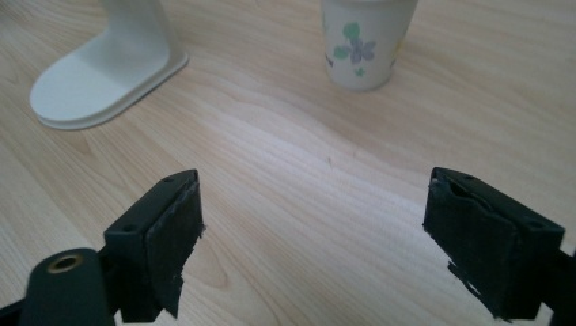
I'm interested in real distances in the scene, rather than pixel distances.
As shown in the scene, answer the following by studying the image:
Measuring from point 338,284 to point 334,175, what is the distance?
0.069 metres

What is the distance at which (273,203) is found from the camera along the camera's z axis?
0.191 metres

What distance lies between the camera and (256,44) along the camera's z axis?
28.5 cm

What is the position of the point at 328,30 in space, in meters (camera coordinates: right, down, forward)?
(0.028, -0.092, 0.204)

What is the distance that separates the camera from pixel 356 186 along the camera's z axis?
19.2cm

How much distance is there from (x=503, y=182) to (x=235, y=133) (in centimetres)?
18.3

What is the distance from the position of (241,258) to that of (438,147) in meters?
0.150

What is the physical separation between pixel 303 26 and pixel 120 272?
284 mm

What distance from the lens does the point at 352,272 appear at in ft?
0.537

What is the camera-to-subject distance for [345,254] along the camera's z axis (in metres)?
0.169

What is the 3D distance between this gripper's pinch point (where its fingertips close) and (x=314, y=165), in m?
0.092

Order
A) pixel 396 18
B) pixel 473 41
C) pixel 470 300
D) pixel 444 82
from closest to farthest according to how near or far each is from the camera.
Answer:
1. pixel 470 300
2. pixel 396 18
3. pixel 444 82
4. pixel 473 41

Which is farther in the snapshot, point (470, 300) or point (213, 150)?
point (213, 150)

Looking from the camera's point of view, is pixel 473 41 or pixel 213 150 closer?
pixel 213 150

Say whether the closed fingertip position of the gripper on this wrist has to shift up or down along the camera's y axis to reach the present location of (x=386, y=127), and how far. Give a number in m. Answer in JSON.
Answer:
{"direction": "up", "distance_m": 0.033}

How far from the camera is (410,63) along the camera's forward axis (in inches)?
9.84

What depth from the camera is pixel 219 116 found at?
237 millimetres

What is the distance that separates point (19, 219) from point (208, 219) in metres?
0.134

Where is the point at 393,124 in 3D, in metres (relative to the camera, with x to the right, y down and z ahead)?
(0.078, -0.028, 0.217)

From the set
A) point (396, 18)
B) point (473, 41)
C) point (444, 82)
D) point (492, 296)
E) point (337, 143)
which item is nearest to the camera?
point (492, 296)

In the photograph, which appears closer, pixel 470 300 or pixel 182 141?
pixel 470 300

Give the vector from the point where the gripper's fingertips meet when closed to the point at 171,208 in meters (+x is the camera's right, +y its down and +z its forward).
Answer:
(-0.038, 0.005, -0.037)

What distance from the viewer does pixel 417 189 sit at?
7.37 inches

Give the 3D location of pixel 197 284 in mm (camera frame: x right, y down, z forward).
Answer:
(-51, 69, 167)

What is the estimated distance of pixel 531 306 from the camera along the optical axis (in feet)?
0.216

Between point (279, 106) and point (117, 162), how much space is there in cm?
13.0

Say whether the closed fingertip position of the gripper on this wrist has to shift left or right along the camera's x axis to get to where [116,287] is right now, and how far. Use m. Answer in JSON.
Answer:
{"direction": "left", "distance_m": 0.045}
